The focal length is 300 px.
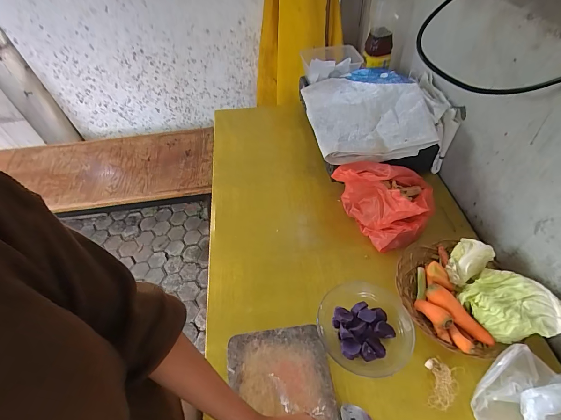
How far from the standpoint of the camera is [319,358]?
51.9cm

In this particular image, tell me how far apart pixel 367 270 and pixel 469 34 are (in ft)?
1.807

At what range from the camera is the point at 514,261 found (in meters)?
0.595

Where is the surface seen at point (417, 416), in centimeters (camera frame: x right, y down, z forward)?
(21.2, 32.0, 47.2)

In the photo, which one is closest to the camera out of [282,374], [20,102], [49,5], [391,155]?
[282,374]

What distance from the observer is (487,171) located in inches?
25.07

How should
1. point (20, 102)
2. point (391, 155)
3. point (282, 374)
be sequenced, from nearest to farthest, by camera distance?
point (282, 374) < point (391, 155) < point (20, 102)

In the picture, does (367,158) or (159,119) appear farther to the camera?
(159,119)

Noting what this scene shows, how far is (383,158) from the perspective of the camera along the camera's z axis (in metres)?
0.700

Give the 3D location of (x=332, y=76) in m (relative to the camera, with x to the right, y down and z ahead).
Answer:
(0.152, -0.391, 0.895)

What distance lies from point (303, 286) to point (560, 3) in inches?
24.08

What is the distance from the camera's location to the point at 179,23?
3.747 ft

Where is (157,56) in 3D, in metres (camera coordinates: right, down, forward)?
(-0.503, -0.627, 1.242)

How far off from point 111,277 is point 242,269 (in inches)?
13.54

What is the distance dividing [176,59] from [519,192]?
49.60 inches

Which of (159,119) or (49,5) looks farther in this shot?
(159,119)

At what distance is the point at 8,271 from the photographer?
0.204 m

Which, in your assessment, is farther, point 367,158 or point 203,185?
point 203,185

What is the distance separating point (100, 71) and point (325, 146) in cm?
112.4

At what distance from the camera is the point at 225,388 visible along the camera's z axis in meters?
0.389

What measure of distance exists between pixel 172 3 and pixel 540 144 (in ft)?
3.877

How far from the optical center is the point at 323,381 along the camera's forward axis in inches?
19.56

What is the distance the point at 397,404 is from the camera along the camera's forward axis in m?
0.484
